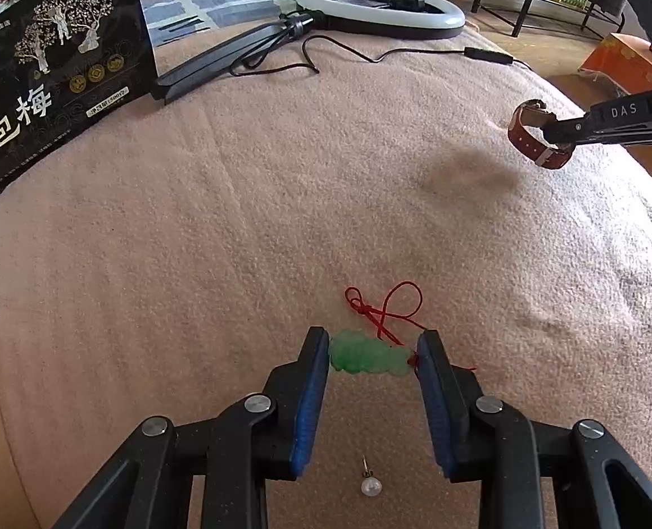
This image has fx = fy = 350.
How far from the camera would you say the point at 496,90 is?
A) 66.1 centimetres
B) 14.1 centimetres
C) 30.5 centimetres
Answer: C
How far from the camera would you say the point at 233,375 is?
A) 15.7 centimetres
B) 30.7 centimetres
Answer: A
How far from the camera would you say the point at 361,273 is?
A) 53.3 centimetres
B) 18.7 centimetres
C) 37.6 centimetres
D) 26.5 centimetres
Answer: B
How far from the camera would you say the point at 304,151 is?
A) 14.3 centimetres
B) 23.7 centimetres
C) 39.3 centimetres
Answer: B
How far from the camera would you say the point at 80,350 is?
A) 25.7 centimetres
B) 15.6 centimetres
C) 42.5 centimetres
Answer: B
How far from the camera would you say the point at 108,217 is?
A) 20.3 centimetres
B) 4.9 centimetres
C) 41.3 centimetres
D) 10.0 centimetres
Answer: A
